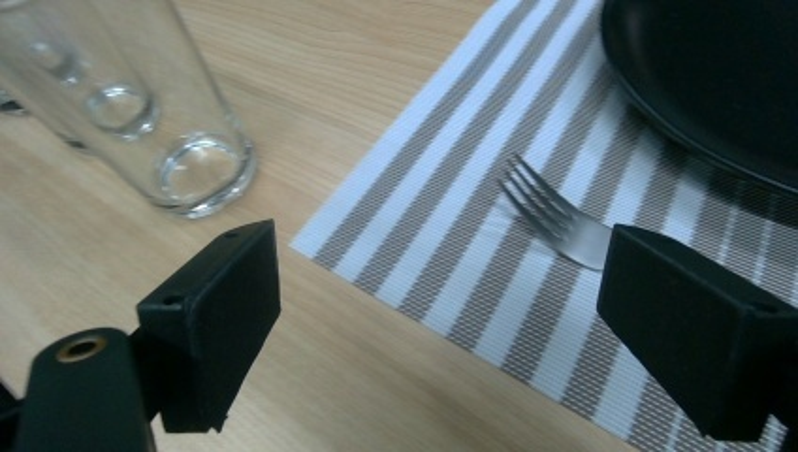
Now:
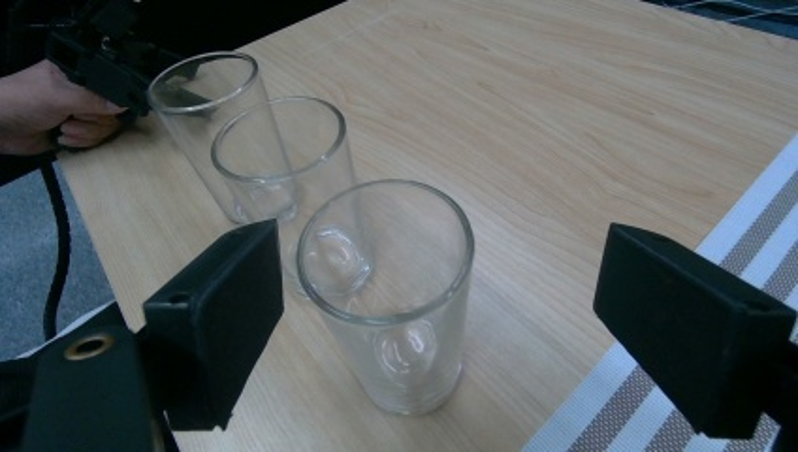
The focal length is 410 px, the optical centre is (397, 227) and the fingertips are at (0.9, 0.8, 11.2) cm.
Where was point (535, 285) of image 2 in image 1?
[330, 87]
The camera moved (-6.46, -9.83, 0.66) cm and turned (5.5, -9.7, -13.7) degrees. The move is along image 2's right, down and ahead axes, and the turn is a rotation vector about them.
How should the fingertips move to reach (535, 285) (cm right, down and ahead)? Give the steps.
Same point in image 1: (330, 87)
Lens distortion: small
Without the rotation = (330, 87) rotated by (-5.5, 9.7, 13.7) degrees = (429, 127)
Shift in y = 127 - 285 = -158 px
Pixels from centre = 127 - 227 = -100 px
Depth = (focal length · move down - pixels from centre · move ahead) / shift = (410 · (-9.83) - (-100) · 0.66) / (-158) = (-4030.3 - (-66)) / (-158) = -3964.3 / (-158) = 25.1 cm
Right of the camera = (x - centre x) · depth / focal length = (535 - 397) · 25.1 / 410 = 8.4 cm
Down from the camera = (y - centre y) · depth / focal length = (285 - 227) · 25.1 / 410 = 3.6 cm
Offset = (right, down, depth) - fingertips = (8.4, 3.6, 25.1) - (0.9, 0.8, 11.2) = (7.5, 2.8, 13.9) cm
Between the fingers? no
